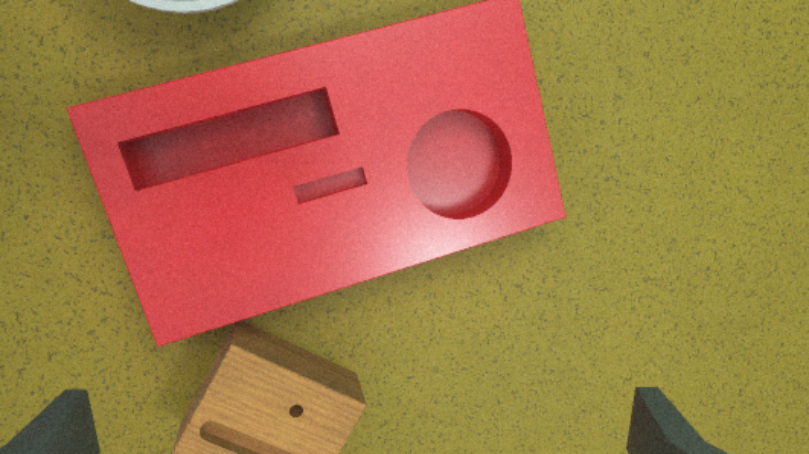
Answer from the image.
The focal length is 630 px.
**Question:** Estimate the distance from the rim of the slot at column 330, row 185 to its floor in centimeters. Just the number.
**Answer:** 0.7

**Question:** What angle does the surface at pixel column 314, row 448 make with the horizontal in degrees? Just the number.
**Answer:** 0

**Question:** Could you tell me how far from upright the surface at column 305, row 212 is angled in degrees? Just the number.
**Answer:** 89

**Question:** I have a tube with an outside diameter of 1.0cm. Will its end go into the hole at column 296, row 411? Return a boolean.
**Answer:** False

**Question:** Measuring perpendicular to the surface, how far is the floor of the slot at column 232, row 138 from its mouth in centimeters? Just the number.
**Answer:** 2.3

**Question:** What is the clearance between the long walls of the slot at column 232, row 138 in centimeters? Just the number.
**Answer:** 2.0

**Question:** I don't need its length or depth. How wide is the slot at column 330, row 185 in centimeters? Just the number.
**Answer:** 0.8

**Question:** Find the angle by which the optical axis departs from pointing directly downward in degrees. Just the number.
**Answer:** 14

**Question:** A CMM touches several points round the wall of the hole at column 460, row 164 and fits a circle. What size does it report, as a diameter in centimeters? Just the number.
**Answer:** 4.8

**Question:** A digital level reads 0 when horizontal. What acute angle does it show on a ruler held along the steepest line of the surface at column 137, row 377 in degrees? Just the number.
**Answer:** 0

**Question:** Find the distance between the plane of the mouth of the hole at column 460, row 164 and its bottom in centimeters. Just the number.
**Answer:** 1.6

